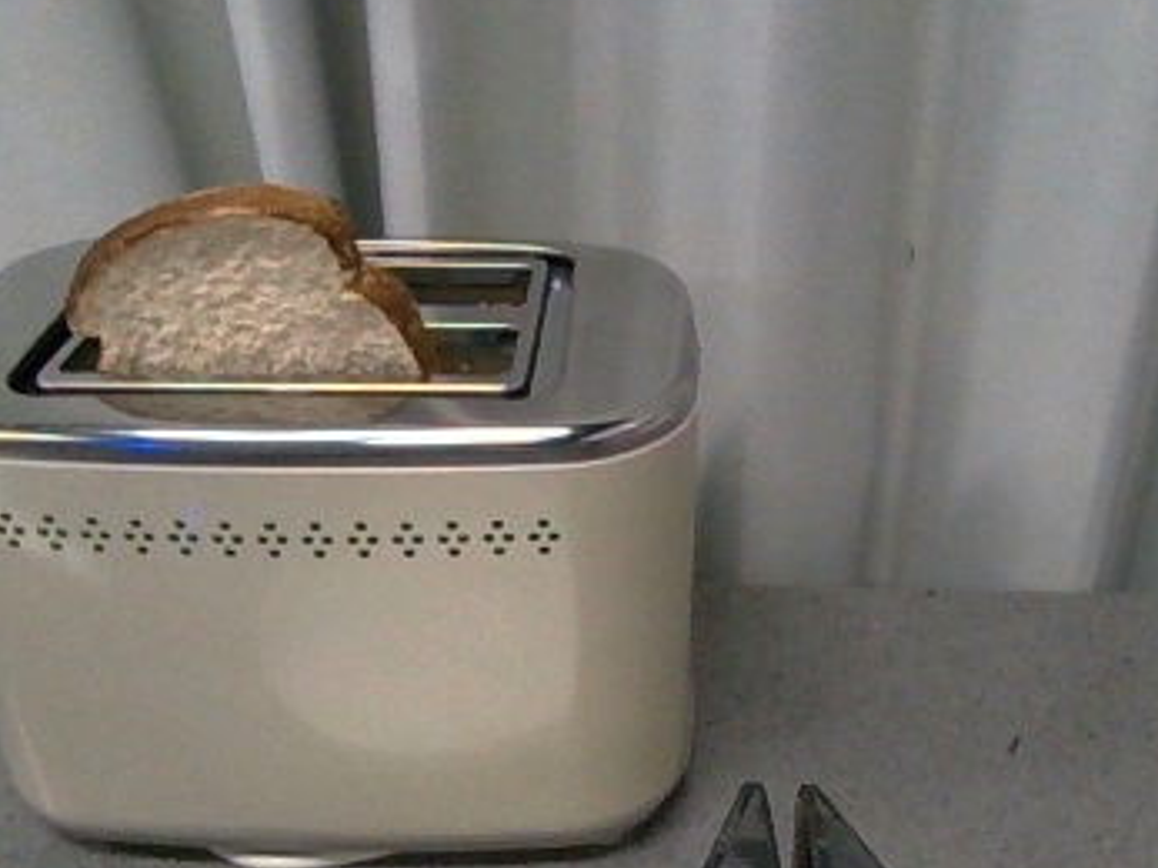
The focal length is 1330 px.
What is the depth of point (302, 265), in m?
0.386
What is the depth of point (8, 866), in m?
0.483
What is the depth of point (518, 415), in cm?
39.2
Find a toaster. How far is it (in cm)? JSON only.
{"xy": [295, 622], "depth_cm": 41.6}
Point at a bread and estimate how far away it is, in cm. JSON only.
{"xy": [238, 282], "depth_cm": 39.1}
